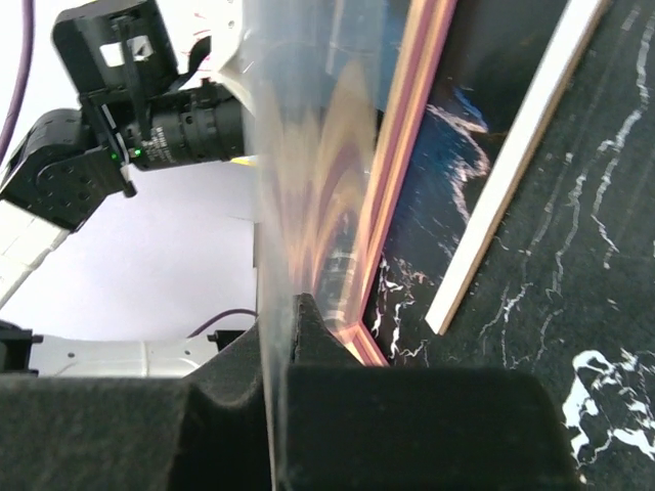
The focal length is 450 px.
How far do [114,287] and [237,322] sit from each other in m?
0.256

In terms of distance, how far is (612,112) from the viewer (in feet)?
0.697

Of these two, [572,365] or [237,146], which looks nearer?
[572,365]

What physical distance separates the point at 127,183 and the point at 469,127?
0.243 meters

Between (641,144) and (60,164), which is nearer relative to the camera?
(641,144)

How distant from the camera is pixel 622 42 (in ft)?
0.672

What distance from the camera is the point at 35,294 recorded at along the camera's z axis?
0.731 meters

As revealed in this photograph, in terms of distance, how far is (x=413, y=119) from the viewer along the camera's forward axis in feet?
1.111

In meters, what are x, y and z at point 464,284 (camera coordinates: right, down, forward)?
(0.095, 0.028, 0.313)

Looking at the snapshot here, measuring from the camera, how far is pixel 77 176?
30.2cm

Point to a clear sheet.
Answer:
(309,153)

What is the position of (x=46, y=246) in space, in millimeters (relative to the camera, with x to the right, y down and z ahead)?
(-215, 0, 330)

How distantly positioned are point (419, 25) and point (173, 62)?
169mm

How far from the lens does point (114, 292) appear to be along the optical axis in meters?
0.783

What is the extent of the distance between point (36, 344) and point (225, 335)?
7.93 inches

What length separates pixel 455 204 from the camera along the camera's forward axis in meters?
0.312

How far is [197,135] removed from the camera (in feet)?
1.031

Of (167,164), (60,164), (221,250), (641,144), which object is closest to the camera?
(641,144)
